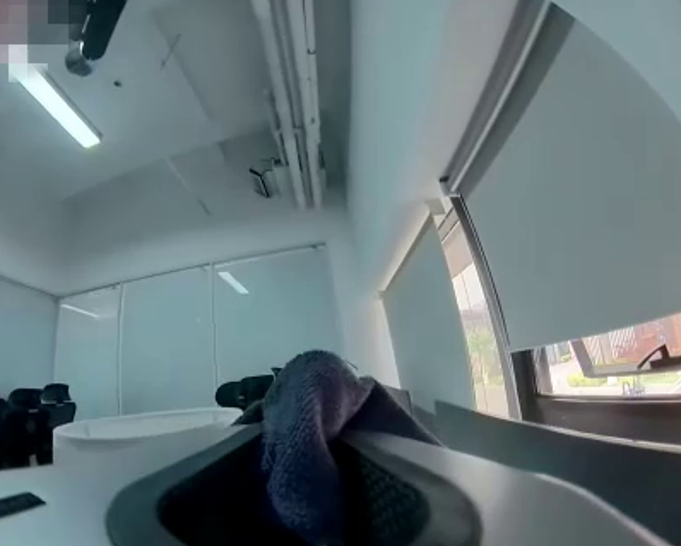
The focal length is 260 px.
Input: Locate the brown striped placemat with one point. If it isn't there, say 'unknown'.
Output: unknown
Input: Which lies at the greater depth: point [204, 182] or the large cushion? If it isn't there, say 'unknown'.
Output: unknown
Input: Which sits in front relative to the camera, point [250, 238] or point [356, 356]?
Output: point [356, 356]
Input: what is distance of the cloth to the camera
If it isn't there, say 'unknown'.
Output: 0.07 meters
